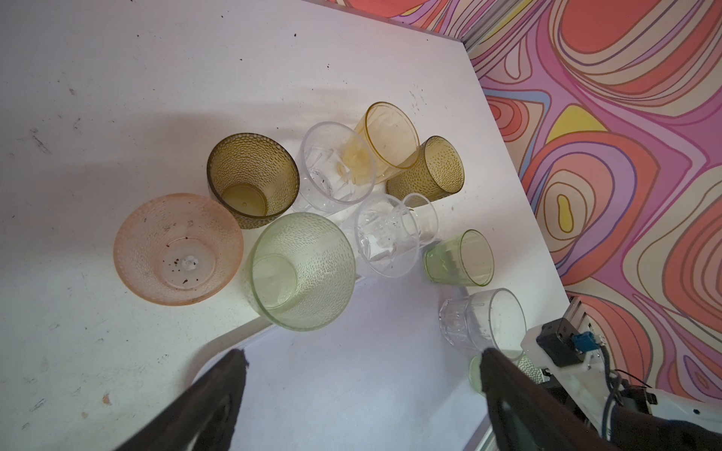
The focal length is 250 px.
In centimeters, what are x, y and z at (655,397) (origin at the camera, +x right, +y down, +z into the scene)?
(39.5, 22.3, 34.1)

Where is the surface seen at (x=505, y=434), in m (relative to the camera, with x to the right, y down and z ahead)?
(0.045, 0.064, 0.080)

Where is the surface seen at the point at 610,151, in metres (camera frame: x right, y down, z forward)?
(0.548, -0.145, 0.557)

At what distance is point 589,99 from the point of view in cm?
56.5

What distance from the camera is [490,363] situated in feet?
0.289

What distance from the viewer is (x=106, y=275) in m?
0.206

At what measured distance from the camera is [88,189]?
0.214m

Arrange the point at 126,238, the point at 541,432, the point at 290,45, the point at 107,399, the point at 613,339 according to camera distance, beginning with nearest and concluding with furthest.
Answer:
1. the point at 541,432
2. the point at 126,238
3. the point at 107,399
4. the point at 290,45
5. the point at 613,339

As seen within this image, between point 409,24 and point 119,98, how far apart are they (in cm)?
58.5

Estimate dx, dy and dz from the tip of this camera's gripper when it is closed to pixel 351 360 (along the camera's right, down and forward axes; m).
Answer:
(-0.013, 0.102, 0.202)

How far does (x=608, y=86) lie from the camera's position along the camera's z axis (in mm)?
539

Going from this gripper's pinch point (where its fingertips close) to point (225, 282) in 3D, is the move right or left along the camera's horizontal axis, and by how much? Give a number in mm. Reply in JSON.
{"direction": "left", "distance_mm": 99}

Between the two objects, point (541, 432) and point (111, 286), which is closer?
point (541, 432)

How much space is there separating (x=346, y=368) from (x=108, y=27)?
415mm

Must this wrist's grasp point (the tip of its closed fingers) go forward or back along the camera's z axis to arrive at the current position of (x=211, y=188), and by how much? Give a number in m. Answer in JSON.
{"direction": "forward", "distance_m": 0.097}

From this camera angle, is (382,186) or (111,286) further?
(382,186)

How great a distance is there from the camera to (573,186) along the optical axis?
621 mm

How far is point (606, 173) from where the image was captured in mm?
569

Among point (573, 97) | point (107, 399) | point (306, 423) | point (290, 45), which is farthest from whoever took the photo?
point (573, 97)

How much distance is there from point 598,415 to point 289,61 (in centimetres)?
52.9

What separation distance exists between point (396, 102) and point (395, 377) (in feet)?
1.376

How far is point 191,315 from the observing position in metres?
0.230

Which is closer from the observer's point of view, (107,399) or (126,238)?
(126,238)

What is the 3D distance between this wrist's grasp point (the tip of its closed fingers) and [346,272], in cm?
11.5

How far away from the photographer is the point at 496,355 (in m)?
0.086

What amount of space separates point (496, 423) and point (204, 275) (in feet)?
0.815

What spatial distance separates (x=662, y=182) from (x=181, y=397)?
31.30 inches
